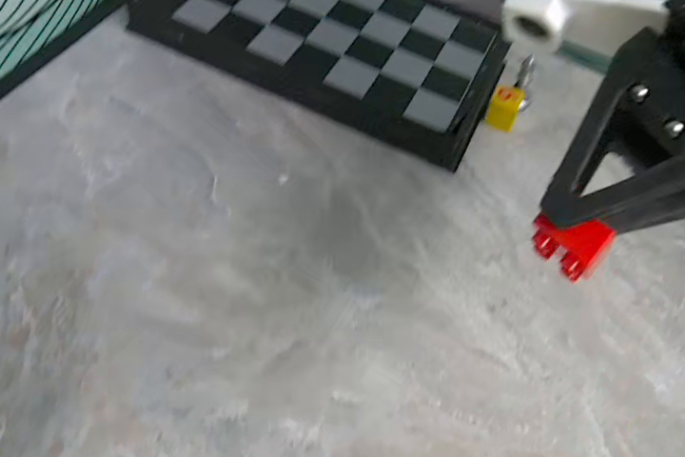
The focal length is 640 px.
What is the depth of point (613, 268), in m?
0.554
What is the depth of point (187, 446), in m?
0.412
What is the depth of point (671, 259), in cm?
57.3
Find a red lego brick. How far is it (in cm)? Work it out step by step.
Pixel: (587, 238)
Edges: (538, 216), (599, 261)
Size in the image = √((599 − 538)² + (261 − 216)²) = 76 px
Real size ≈ 3.4 cm
Distance = focal length × real size ÷ size in the image = 640 × 3.4 ÷ 76 = 28.6 cm
